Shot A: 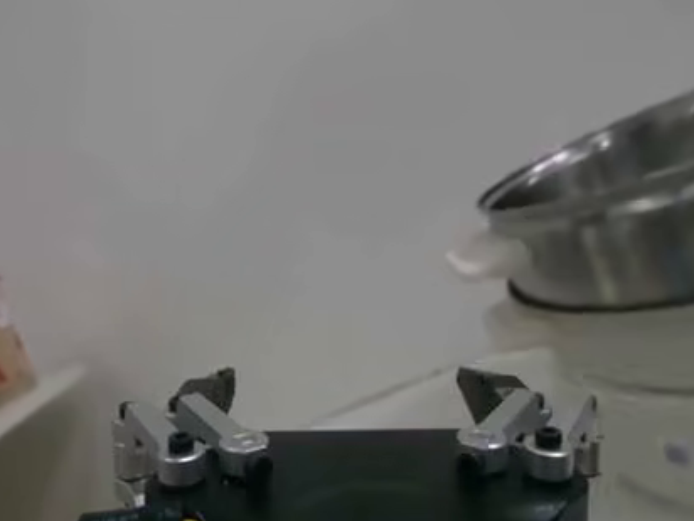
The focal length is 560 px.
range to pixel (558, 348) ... 40 centimeters
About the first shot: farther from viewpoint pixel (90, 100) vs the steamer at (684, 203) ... pixel (90, 100)
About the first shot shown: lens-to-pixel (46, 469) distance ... 80 centimeters
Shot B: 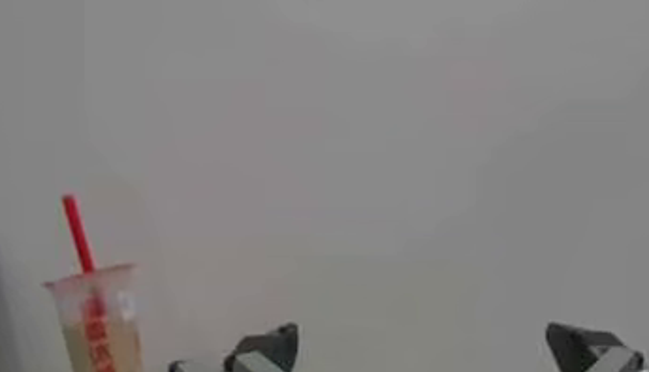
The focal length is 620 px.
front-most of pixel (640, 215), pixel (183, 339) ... pixel (640, 215)
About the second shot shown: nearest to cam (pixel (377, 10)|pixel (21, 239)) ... pixel (377, 10)
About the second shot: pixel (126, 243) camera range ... 83 centimeters
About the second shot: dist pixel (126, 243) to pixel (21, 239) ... 16 centimeters
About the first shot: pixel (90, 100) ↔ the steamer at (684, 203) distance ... 68 centimeters
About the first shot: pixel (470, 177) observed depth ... 70 centimeters
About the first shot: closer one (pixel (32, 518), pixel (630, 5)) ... pixel (630, 5)
